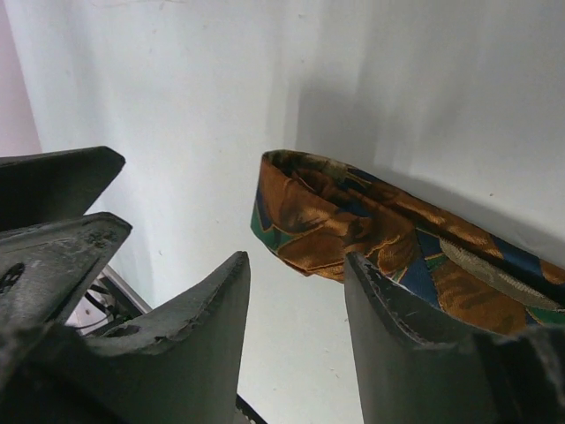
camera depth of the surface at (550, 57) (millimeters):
112
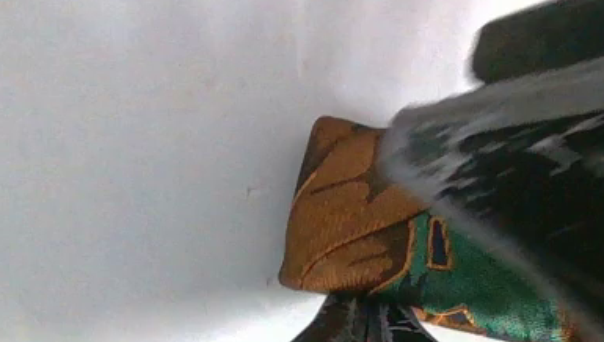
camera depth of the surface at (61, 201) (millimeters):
124
